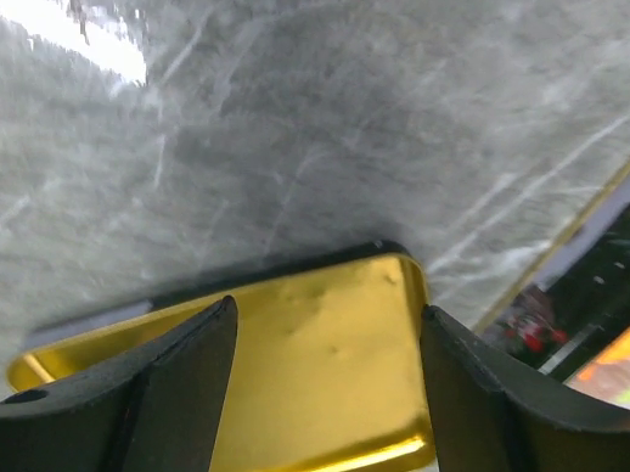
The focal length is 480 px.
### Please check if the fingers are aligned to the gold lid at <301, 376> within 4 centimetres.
No.

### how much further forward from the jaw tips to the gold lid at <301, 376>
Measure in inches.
1.0 inches.

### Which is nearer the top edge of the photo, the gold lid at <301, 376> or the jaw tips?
The jaw tips.

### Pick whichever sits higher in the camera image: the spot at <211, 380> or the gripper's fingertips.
The gripper's fingertips.

